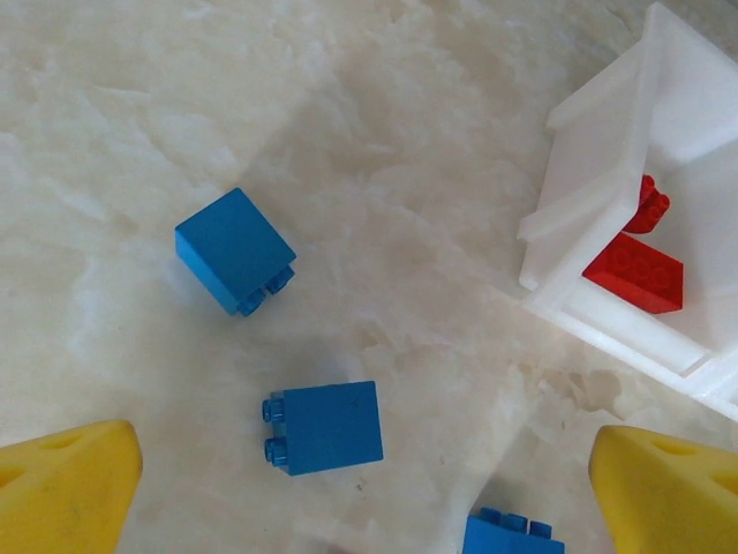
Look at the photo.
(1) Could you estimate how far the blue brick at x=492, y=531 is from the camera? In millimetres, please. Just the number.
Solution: 202
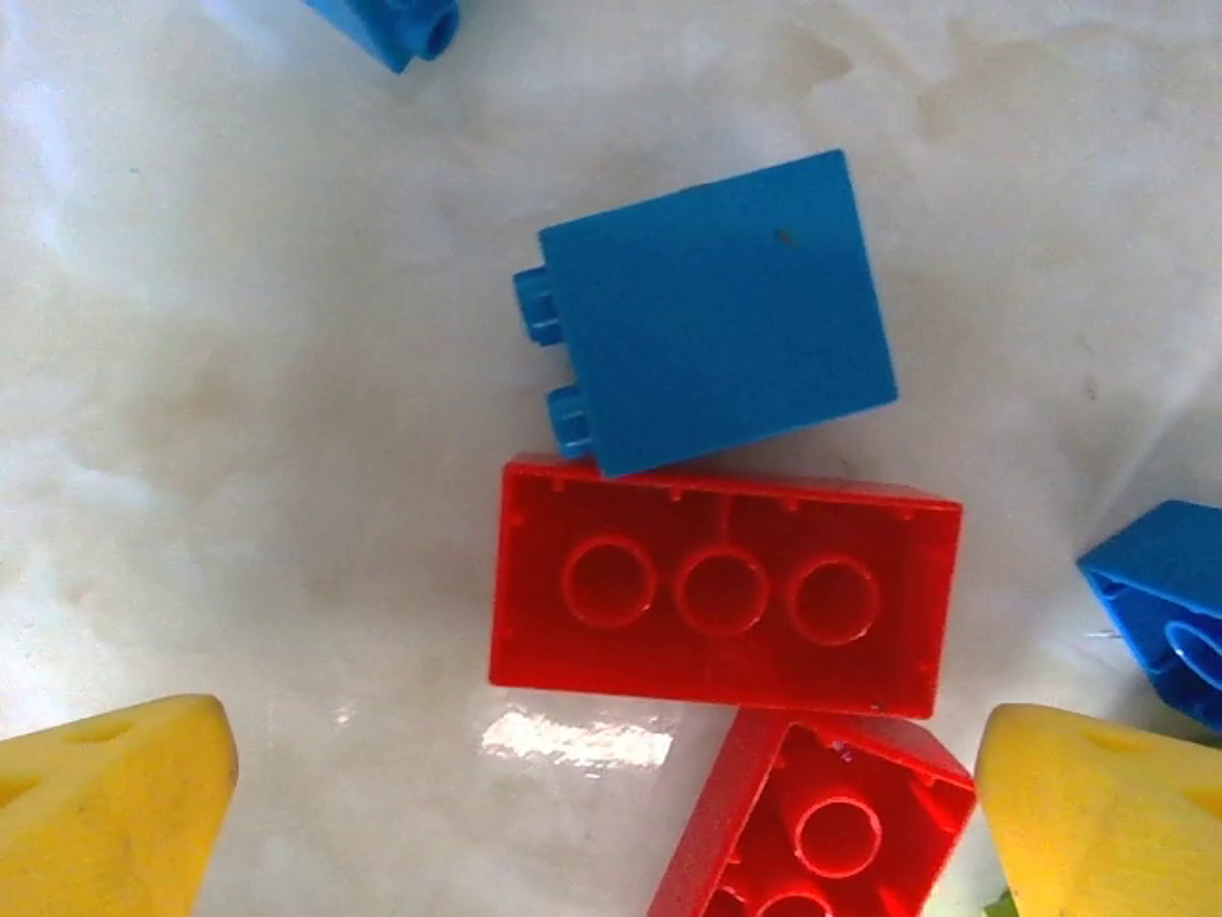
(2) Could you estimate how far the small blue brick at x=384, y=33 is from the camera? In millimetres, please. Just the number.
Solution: 107
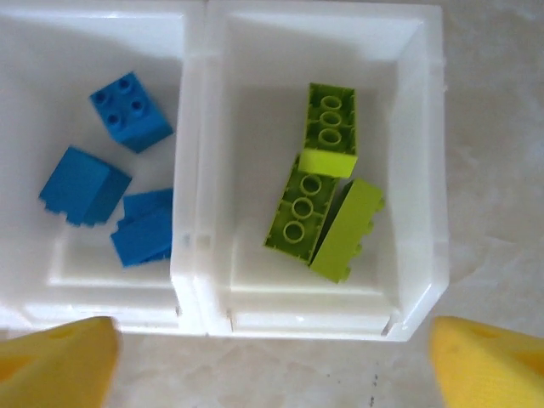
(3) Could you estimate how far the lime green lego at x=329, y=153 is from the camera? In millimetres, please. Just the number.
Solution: 188
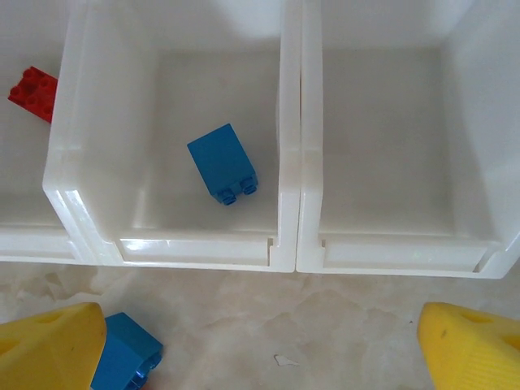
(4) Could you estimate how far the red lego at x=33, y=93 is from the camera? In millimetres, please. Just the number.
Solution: 237
